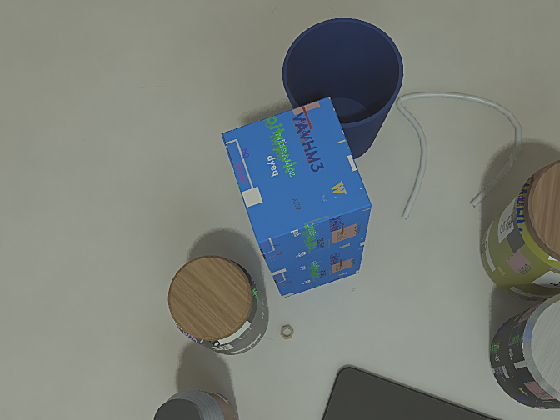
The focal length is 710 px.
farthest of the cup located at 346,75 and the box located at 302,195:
The cup
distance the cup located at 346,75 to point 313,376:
249 millimetres
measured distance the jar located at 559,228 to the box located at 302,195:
170 millimetres
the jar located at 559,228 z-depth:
448 millimetres
